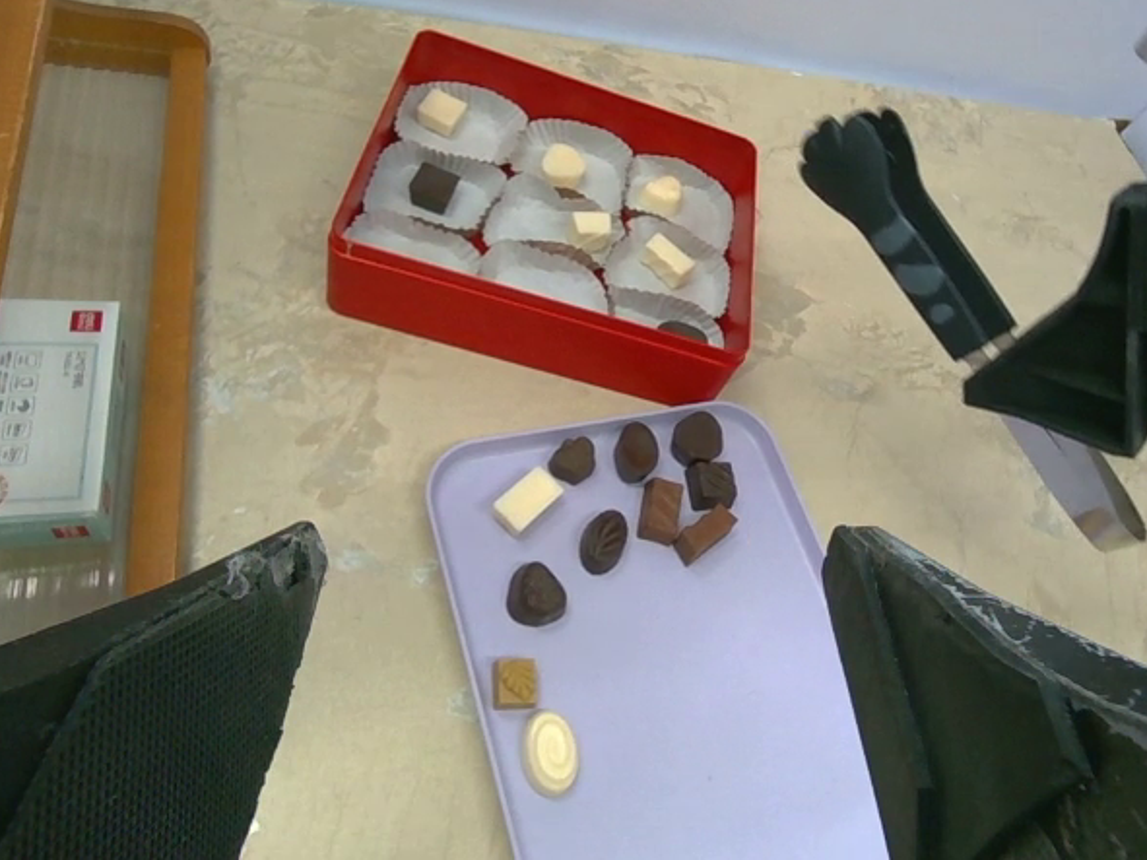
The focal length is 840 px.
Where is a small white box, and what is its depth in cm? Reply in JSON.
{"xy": [37, 492], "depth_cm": 34.2}
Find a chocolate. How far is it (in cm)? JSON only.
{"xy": [602, 540], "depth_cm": 45.3}
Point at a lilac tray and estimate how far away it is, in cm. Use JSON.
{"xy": [688, 661], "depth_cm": 44.7}
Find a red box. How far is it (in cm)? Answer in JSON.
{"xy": [431, 301], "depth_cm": 47.2}
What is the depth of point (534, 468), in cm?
47.7
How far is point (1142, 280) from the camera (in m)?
0.291
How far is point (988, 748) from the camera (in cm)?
9.3
